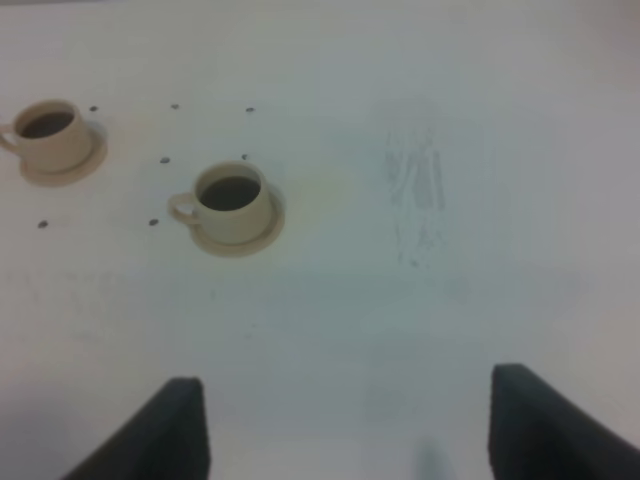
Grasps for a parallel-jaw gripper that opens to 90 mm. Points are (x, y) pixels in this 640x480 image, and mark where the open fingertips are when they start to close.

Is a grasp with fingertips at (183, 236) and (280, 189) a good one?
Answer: Yes

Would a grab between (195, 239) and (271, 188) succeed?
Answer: Yes

